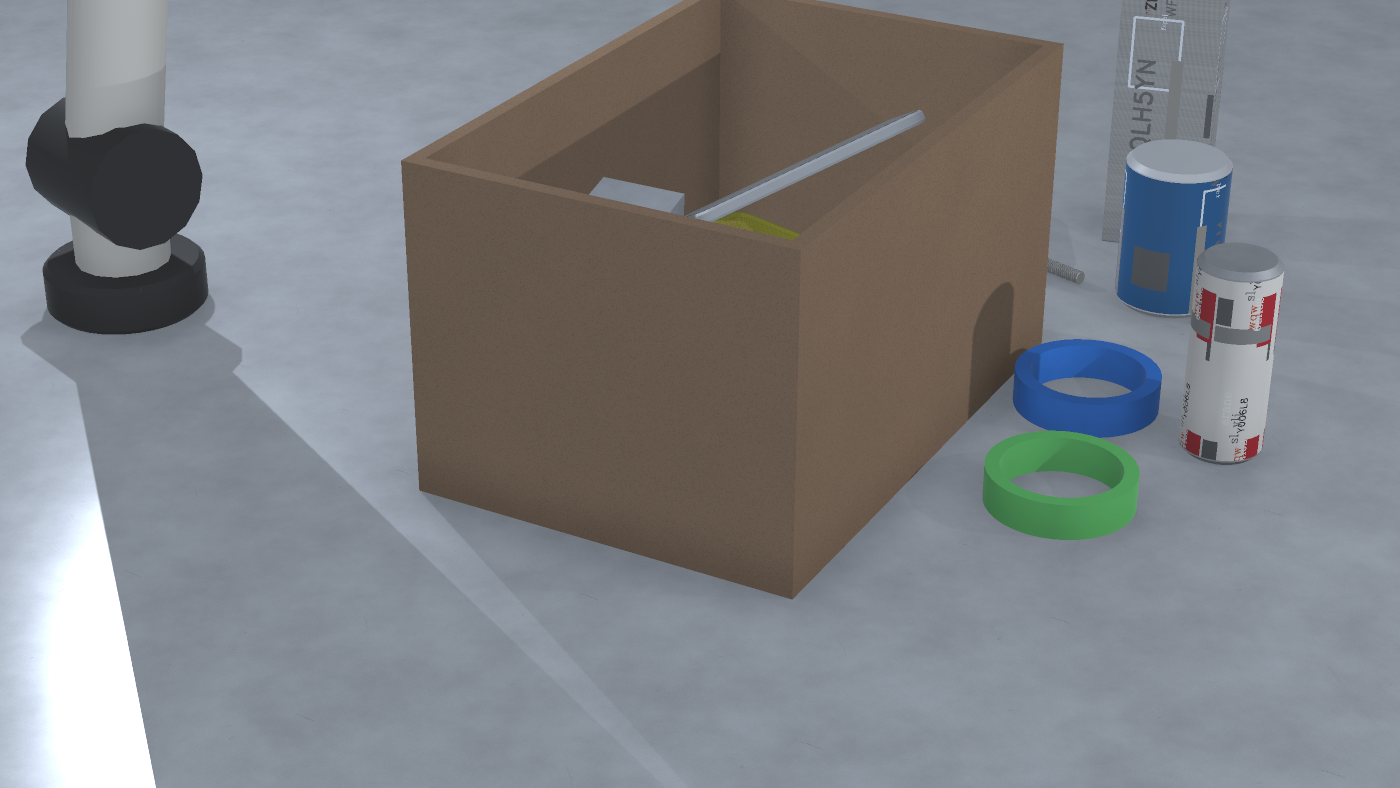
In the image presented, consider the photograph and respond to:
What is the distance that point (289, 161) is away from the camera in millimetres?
2027

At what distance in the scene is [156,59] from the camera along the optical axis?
1697mm

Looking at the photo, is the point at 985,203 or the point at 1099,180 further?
the point at 1099,180

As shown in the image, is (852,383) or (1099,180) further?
(1099,180)

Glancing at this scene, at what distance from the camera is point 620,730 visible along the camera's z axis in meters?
1.32

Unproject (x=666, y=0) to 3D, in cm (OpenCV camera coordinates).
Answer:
(-3.2, -37.8, 239.4)

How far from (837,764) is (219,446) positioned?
1.677ft

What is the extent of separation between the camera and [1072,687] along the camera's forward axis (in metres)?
1.36

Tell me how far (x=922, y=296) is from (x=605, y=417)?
212 millimetres

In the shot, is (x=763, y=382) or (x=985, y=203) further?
(x=985, y=203)

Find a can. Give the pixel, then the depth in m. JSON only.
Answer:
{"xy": [1169, 222], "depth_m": 1.733}

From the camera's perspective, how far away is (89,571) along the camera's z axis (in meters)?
1.46

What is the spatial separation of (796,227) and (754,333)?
41.8 cm

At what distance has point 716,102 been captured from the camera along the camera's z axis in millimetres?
1763

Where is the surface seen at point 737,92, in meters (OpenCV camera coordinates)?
(0.026, -0.213, 1.757)

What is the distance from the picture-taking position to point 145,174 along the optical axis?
170.4 cm

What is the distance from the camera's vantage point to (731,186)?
1.79 m

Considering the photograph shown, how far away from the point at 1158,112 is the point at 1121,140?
3.5cm
